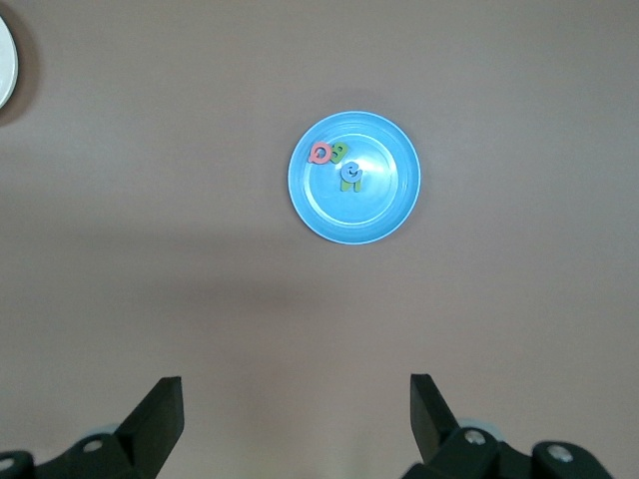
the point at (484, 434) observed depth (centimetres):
10.4
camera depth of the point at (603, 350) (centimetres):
62.1
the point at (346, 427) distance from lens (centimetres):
65.0
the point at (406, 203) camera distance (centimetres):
58.2
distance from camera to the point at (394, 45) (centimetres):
57.3
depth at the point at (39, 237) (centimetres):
63.0
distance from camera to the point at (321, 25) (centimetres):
57.3
